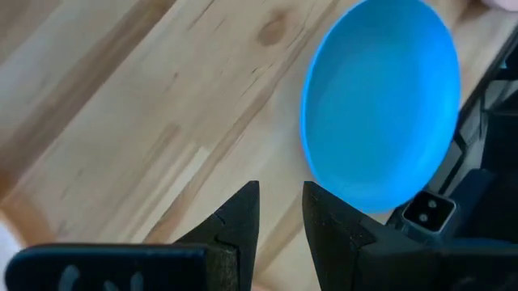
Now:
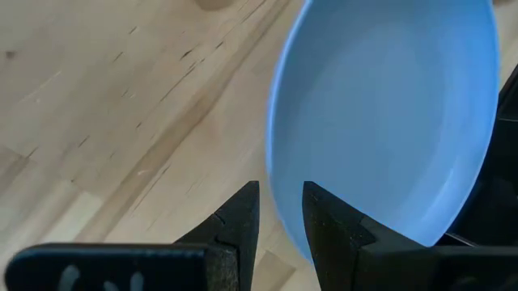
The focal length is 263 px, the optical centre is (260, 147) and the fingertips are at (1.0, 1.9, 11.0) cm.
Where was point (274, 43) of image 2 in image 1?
[302, 62]
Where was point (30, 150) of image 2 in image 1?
[179, 123]
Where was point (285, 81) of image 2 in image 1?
[310, 85]
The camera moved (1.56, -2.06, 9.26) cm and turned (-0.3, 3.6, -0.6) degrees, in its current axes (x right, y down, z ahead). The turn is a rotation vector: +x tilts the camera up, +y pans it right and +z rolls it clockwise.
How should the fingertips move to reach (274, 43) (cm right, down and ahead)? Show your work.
In image 1: (302, 62)
Lens distortion: small
Without the rotation = (302, 62) rotated by (0.3, -3.6, 0.6) degrees = (286, 62)
Parallax in y = 62 − 43 = 19 px
Pixels from centre = 62 − 147 = -85 px
Depth = (focal length × move down − pixels from centre × move ahead) ÷ parallax = (263 × (-2.06) − (-85) × 9.26) ÷ 19 = (-541.78 − (-787.1)) ÷ 19 = 245.32 ÷ 19 = 12.9 cm
Right of the camera = (x − centre x) × depth ÷ focal length = (274 − 260) × 12.9 ÷ 263 = 0.7 cm
Down from the camera = (y − centre y) × depth ÷ focal length = (43 − 147) × 12.9 ÷ 263 = -5.1 cm
From the fingertips = (right, down, depth) − fingertips = (0.7, -5.1, 12.9) − (1.0, 1.9, 11.0) = (-0.3, -7.0, 1.9) cm
Would closing now pinch that exact spot? no
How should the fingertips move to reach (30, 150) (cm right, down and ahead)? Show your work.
In image 1: (179, 123)
Lens distortion: small
Without the rotation = (179, 123) rotated by (0.3, -3.6, 0.6) degrees = (161, 120)
Parallax in x = 161 − 30 = 131 px
Pixels from centre = 161 − 260 = -99 px
Depth = (focal length × move right − pixels from centre × move ahead) ÷ parallax = (263 × 1.56 − (-99) × 9.26) ÷ 131 = (410.28 − (-916.74)) ÷ 131 = 1327.02 ÷ 131 = 10.1 cm
Right of the camera ≈ -9.0 cm
Down from the camera ≈ 0.1 cm
From the fingertips = (right, down, depth) − fingertips = (-9.0, 0.1, 10.1) − (1.0, 1.9, 11.0) = (-10.0, -1.8, -0.9) cm
Would closing now pinch that exact spot? no
